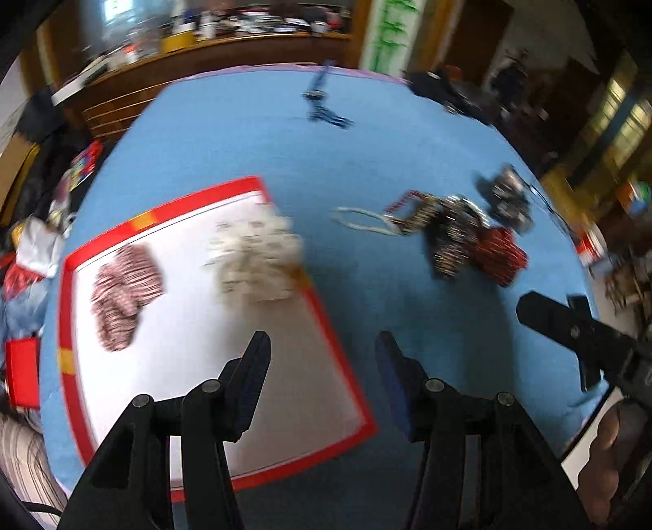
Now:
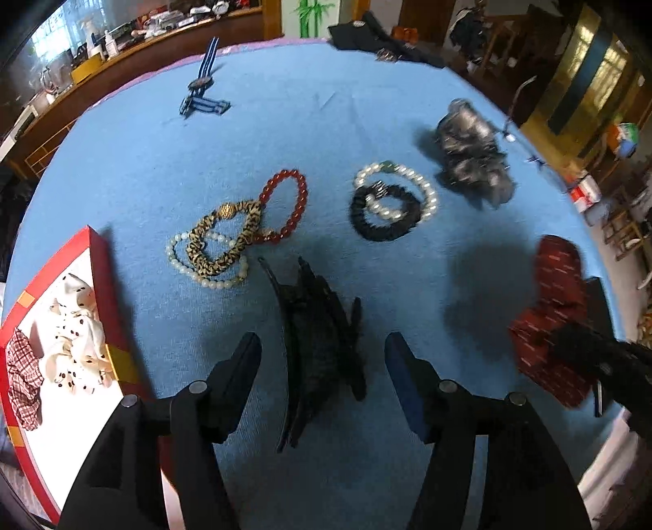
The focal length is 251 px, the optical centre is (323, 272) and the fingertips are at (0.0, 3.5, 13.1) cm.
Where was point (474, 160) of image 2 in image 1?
[511, 204]
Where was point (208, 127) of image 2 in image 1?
[336, 136]
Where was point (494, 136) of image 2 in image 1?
[524, 190]
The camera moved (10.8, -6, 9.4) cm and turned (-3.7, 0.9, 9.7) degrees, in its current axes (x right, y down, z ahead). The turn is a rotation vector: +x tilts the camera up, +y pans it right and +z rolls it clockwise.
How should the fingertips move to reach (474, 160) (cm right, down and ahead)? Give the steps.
Match in image 1: (511, 204)
Lens distortion: too large to triangulate
Estimated depth ≈ 17.8 cm
Right of the camera ≈ 13.5 cm
Down from the camera ≈ -10.1 cm
Offset = (right, down, depth) - fingertips = (13.5, -10.1, 17.8) - (0.0, 3.5, 13.1) = (13.5, -13.6, 4.7) cm
Between the fingers? no
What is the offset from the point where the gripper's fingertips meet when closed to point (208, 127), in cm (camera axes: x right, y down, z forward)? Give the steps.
Match in image 1: (336, 136)
Lens distortion: too large to triangulate
Estimated depth ≈ 23.1 cm
Right of the camera ≈ -13.3 cm
Down from the camera ≈ -16.7 cm
Offset = (right, down, depth) - fingertips = (-13.3, -16.7, 23.1) - (0.0, 3.5, 13.1) = (-13.3, -20.2, 10.0) cm
Between the fingers? no
